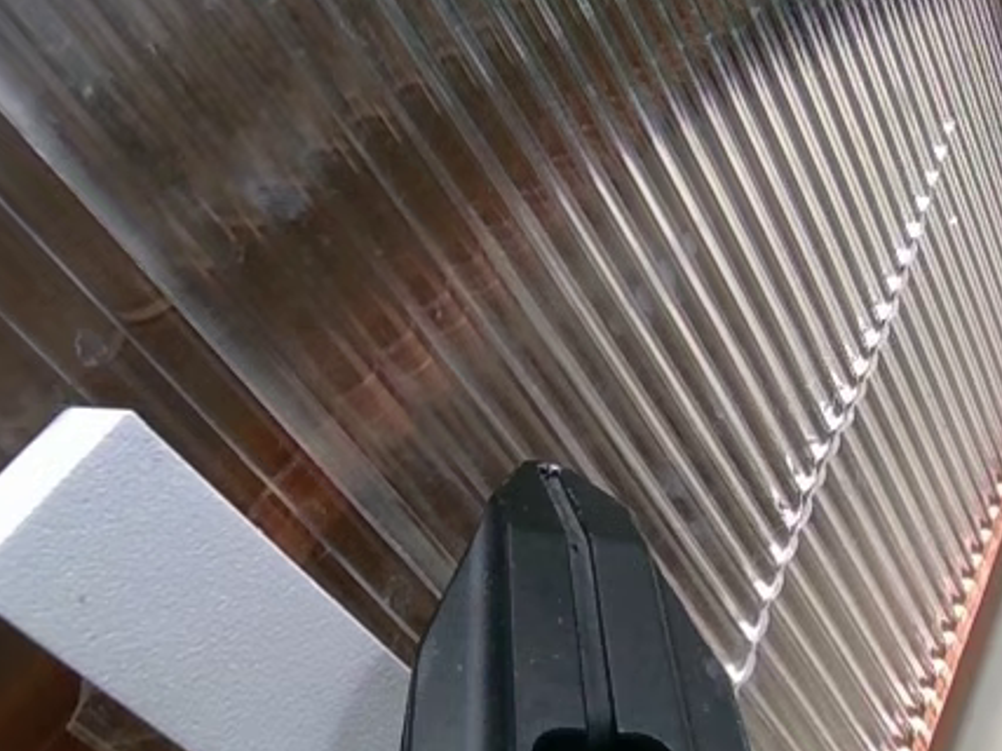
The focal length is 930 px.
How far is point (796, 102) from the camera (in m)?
0.166
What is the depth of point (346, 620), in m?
0.086
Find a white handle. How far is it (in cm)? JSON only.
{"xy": [179, 611], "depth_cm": 7.6}
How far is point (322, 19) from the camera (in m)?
0.102
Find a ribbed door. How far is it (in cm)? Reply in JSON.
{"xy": [672, 210], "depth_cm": 14.2}
